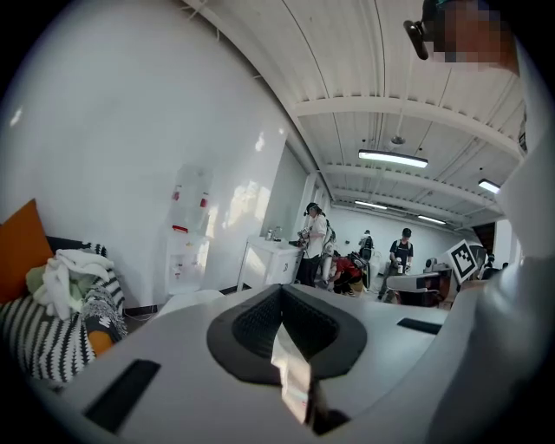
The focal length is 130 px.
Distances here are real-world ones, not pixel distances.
The vector from pixel (217, 280) to pixel (377, 121) has a length of 3.05 m.
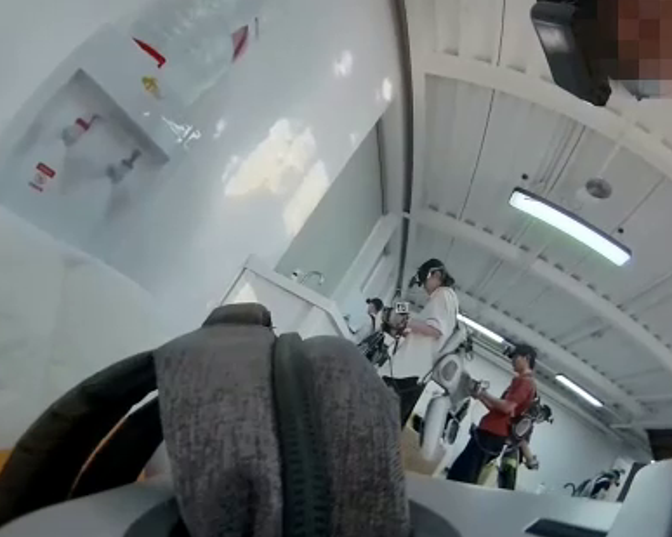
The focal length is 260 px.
The vector from pixel (323, 490) to pixel (500, 371) has a length of 5.35 m.
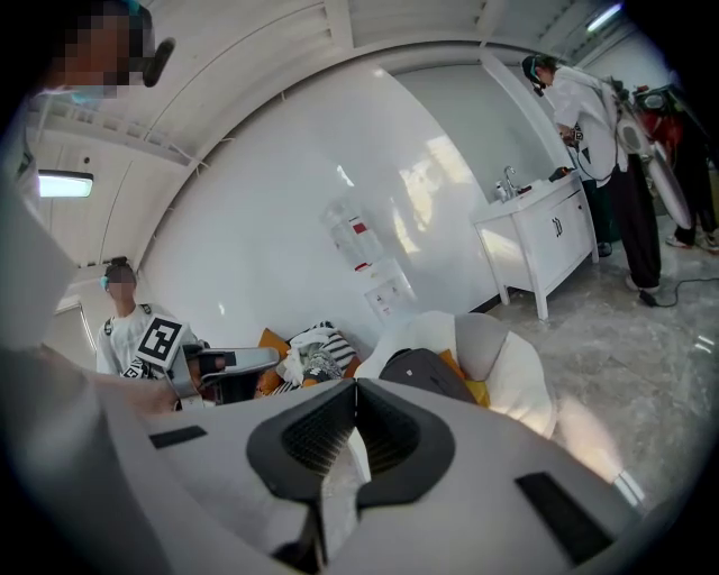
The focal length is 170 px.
The vector from pixel (288, 329) to pixel (319, 312) has a length of 0.36 m.
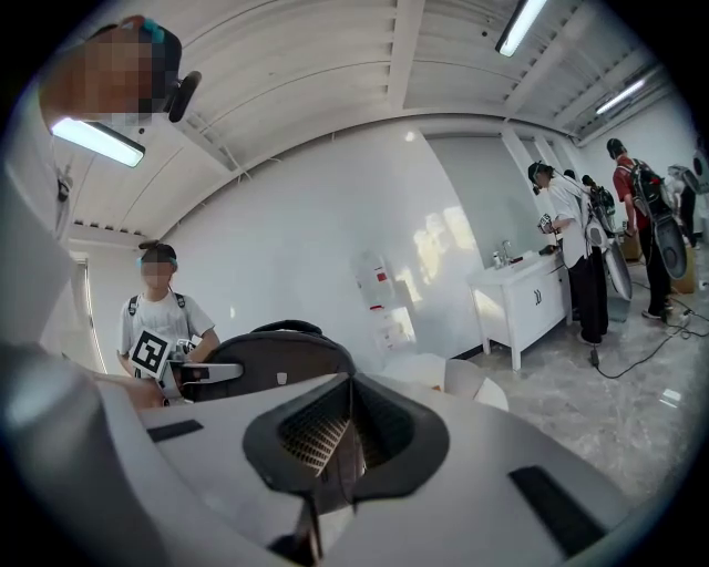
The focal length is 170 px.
The vector from pixel (497, 204) to pixel (455, 320) has a length of 1.54 m.
